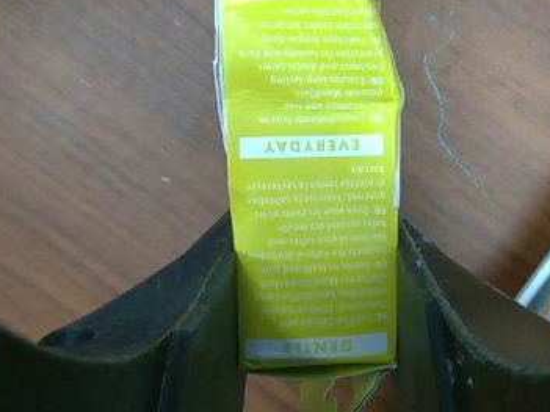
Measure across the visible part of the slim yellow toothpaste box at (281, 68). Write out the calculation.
True size ≈ 3.4 cm
Endpoints: (215, 68), (394, 68)
Apparent size = 394 − 215 = 179 px
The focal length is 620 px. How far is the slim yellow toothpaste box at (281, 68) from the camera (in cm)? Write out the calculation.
Distance = focal length × true size ÷ apparent size = 620 × 3.4 ÷ 179 = 11.8 cm
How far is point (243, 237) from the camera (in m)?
0.115
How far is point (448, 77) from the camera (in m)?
0.186
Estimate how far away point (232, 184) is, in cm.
11.6
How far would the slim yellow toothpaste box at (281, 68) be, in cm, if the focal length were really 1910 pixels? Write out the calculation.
Distance = focal length × true size ÷ apparent size = 1910 × 3.4 ÷ 179 = 36.3 cm
